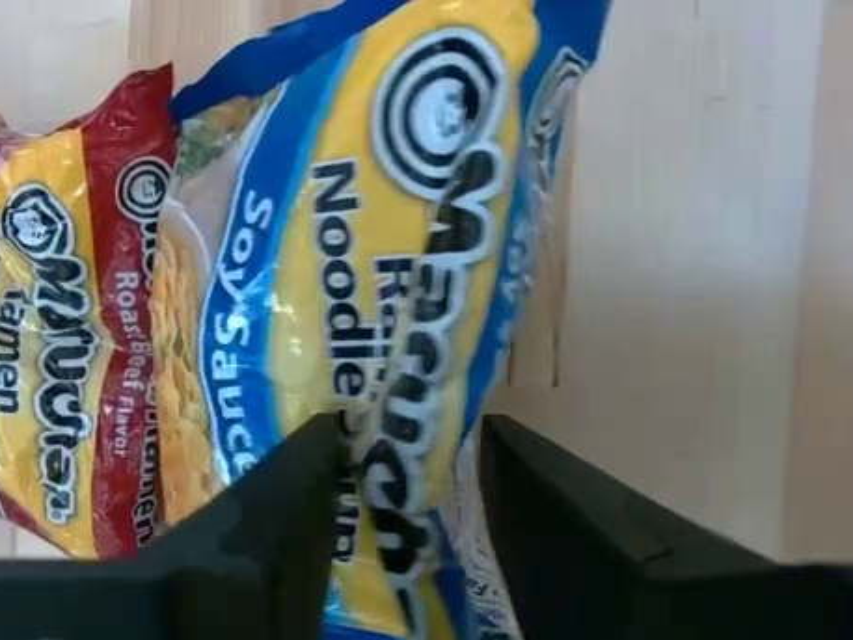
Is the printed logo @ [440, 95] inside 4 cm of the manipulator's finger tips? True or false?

false

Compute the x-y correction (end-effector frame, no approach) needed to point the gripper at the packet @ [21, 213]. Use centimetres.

left 8.9 cm, up 3.4 cm

